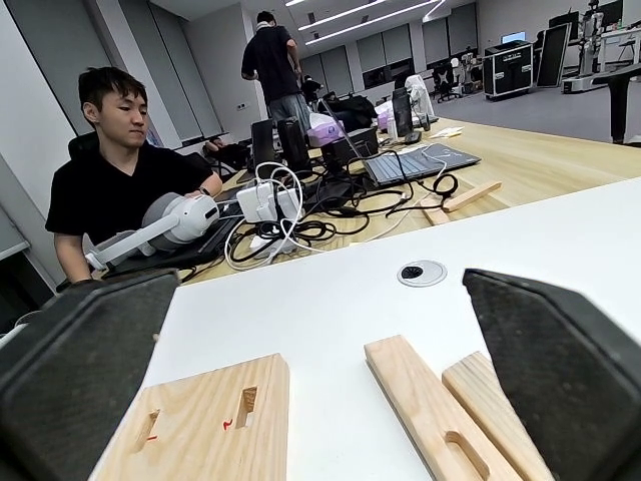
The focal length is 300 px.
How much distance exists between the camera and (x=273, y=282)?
1.487 feet

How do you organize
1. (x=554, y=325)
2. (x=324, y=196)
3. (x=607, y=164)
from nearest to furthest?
(x=554, y=325) → (x=607, y=164) → (x=324, y=196)

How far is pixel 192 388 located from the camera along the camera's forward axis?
0.884ft

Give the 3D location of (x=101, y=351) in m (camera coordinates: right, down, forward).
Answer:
(-0.045, 0.019, 0.063)

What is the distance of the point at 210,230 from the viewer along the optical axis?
2.389 feet

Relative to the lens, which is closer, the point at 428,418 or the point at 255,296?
the point at 428,418

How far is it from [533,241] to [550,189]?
0.639 feet

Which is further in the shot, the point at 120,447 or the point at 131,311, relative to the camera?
the point at 120,447

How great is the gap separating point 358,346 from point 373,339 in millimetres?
17

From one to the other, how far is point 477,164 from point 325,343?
623 millimetres

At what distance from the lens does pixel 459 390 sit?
0.208 metres

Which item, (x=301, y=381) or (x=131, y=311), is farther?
(x=301, y=381)

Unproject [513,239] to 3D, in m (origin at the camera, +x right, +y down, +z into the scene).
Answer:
(0.241, -0.023, 0.380)

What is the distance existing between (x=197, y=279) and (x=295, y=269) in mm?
217

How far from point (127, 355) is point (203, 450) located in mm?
186

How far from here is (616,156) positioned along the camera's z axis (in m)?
0.538

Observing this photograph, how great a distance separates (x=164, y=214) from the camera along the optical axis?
62.6 cm

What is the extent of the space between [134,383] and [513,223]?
46.4 centimetres

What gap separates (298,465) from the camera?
21.2 cm

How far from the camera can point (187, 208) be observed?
2.060 ft

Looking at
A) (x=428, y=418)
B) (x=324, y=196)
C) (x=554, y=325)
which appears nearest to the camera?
(x=554, y=325)

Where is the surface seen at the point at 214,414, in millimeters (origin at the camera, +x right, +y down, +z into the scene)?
(-83, 122, 239)

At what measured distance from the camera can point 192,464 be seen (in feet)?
0.679
